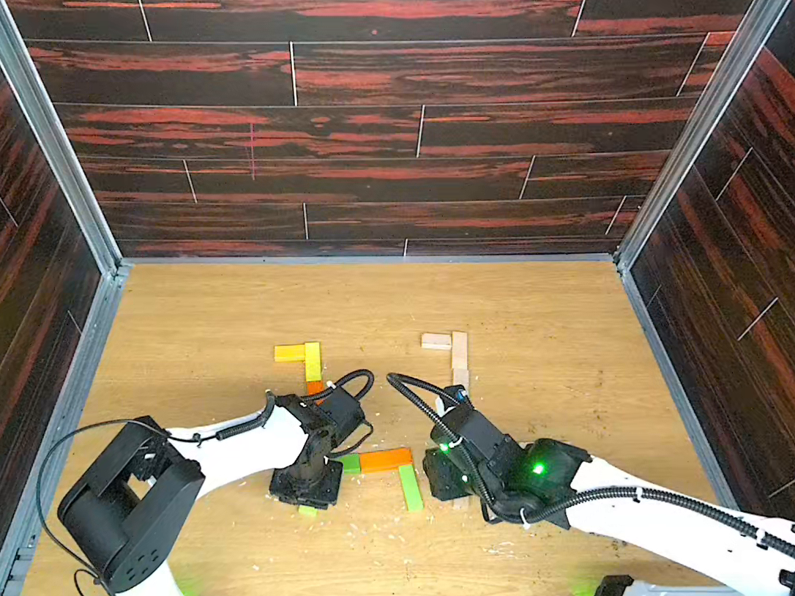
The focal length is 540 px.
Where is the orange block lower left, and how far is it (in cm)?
(392, 458), 90.2 cm
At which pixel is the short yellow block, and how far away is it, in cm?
(283, 354), 104.0 cm
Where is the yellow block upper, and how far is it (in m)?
(312, 373), 1.018 m
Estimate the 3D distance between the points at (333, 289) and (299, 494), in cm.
51.4
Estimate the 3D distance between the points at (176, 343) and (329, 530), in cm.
47.4
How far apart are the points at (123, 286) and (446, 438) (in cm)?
88.0
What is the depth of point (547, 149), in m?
1.02
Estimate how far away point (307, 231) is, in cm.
118.5
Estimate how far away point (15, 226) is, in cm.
90.5
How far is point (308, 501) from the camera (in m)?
0.78
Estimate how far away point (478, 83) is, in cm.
90.7
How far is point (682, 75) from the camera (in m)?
0.92
